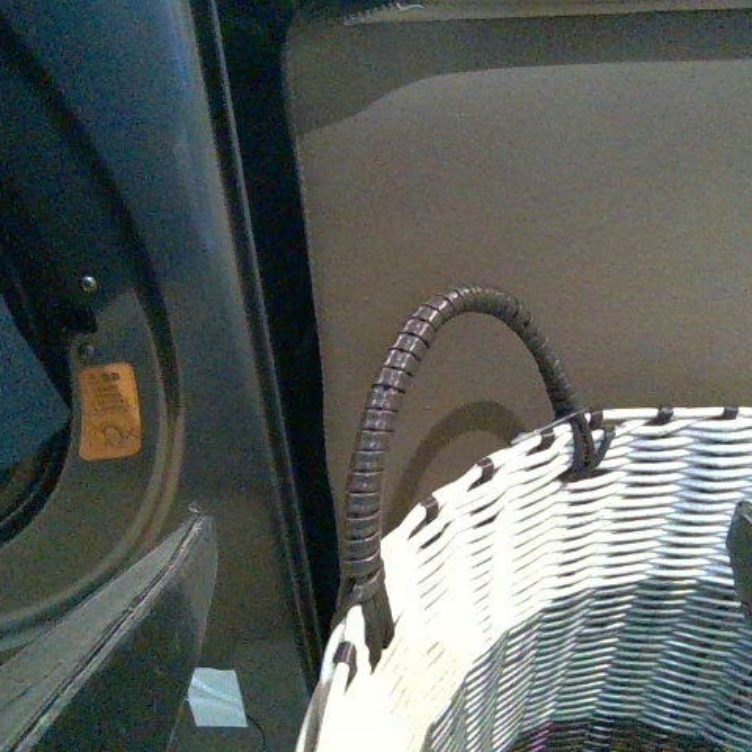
To be in the horizontal centre of the wrist-camera image, the white woven basket at [655, 500] would need to be nudged to the left.
Keeping the gripper fixed, to line up with it the machine at [140, 235] would have to be pushed in this view to the right.
The way the machine at [140, 235] must go, vertically in the frame, to land at the white woven basket at [655, 500] is down.
